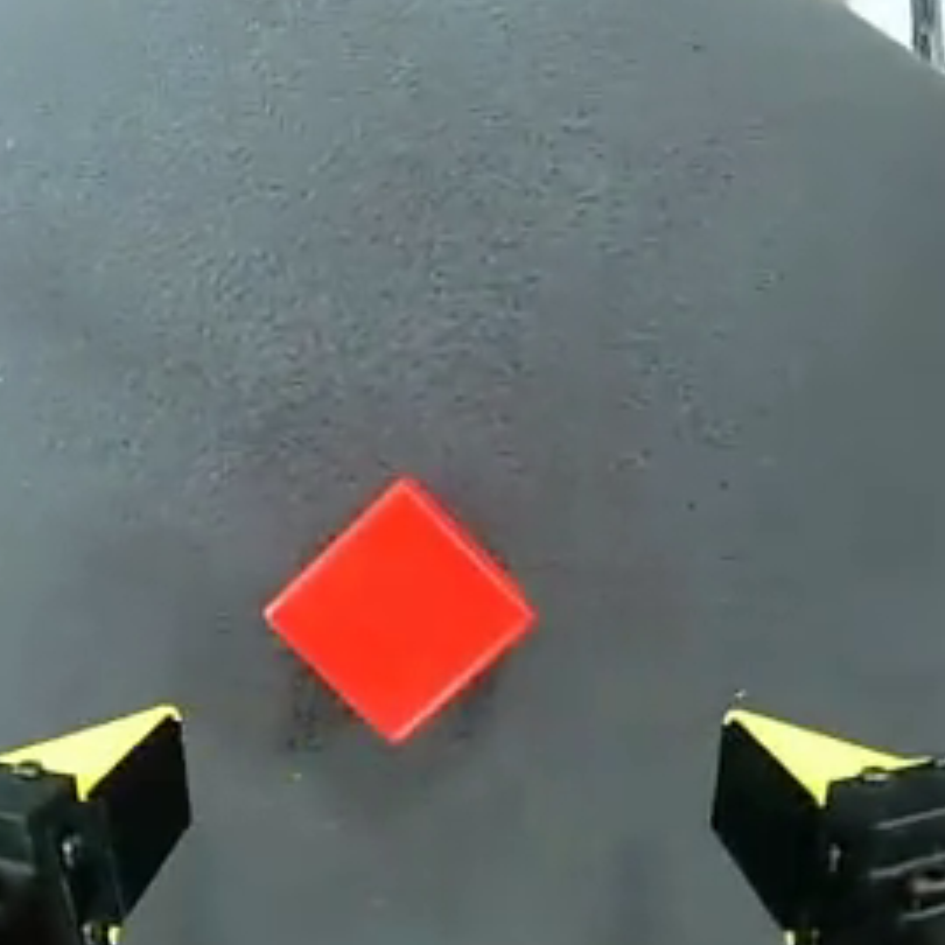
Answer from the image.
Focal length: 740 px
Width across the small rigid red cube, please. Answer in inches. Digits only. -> 1.2
